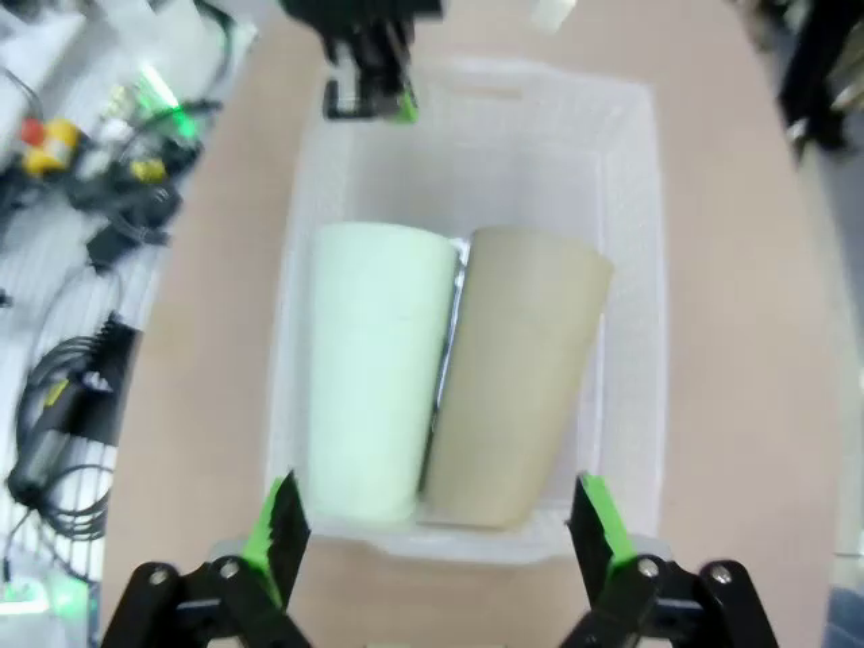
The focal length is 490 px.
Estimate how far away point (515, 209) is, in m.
0.37
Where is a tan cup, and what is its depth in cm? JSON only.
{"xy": [520, 392], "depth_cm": 23.8}
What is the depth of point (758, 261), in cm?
35.9
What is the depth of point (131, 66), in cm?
49.5
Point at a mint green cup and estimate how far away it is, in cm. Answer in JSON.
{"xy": [380, 405], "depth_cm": 24.4}
